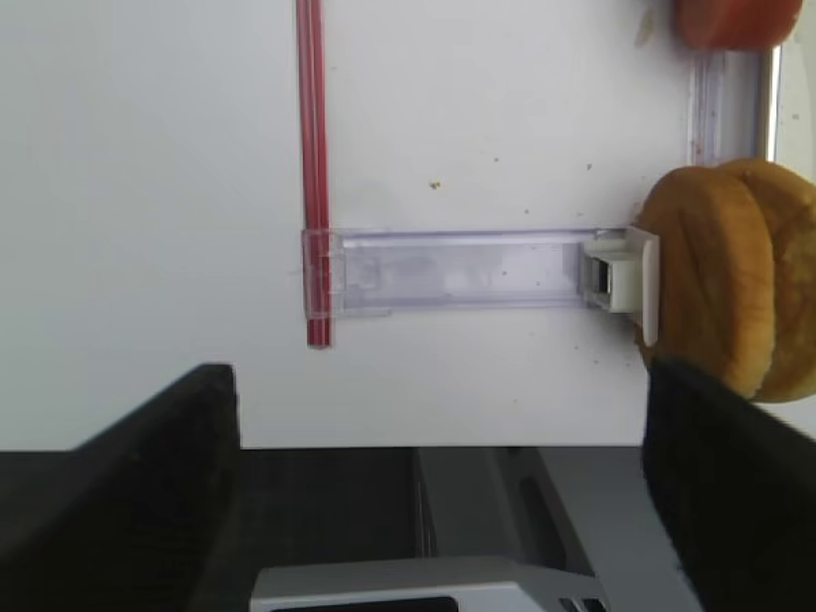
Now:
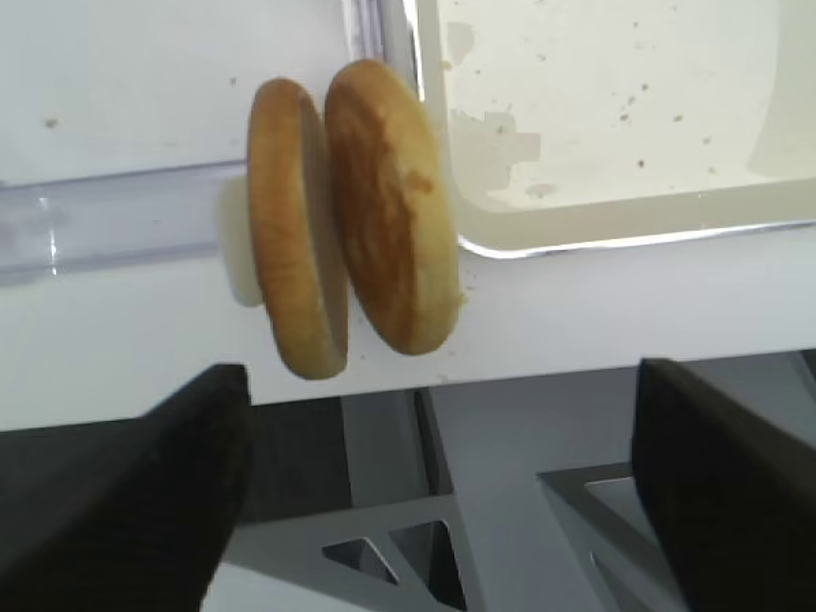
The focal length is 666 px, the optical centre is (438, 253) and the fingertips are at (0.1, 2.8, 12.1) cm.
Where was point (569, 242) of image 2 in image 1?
out of view
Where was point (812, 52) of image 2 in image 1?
out of view
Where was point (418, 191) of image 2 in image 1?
out of view
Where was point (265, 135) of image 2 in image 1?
[737, 207]
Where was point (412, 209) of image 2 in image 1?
out of view
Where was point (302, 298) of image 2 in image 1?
[765, 335]
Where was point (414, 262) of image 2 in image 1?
out of view
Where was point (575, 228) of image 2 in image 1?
out of view
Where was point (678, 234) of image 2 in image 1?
out of view
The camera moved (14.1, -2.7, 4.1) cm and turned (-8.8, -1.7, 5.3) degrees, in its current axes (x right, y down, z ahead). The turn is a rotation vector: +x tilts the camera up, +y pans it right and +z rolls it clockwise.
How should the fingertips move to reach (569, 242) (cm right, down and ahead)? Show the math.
In image 1: out of view, so can't triangulate
Depth by eye ≈ 23.4 cm
Right of the camera = (x - centre x) · depth / focal length = (569 - 438) · 23.4 / 666 = 4.6 cm
Down from the camera = (y - centre y) · depth / focal length = (242 - 253) · 23.4 / 666 = -0.4 cm
Offset = (right, down, depth) - fingertips = (4.6, -0.4, 23.4) - (0.1, 2.8, 12.1) = (4.5, -3.2, 11.3) cm
Would the fingertips close on that exact spot? no
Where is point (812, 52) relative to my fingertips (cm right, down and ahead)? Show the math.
In image 1: out of view, so can't triangulate
Depth by eye ≈ 23.8 cm
Right of the camera ≈ 13.2 cm
Down from the camera ≈ -7.1 cm
Offset = (right, down, depth) - fingertips = (13.2, -7.1, 23.8) - (0.1, 2.8, 12.1) = (13.1, -9.9, 11.7) cm
Would the fingertips close on that exact spot? no
